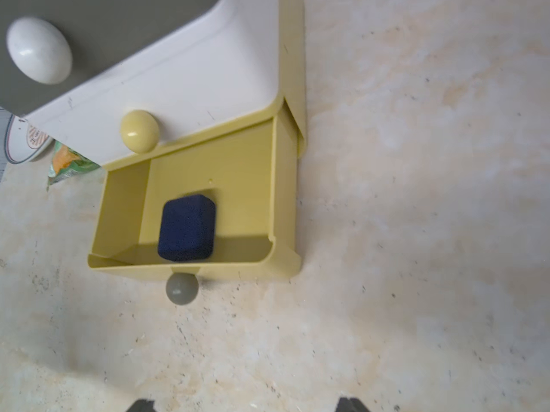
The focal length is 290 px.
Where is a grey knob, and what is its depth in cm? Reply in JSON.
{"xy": [181, 285], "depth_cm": 24.6}
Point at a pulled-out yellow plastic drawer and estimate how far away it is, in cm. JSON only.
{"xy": [241, 167], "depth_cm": 29.6}
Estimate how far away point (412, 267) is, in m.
0.20
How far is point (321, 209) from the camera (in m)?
0.25
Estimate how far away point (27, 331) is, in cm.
40.3
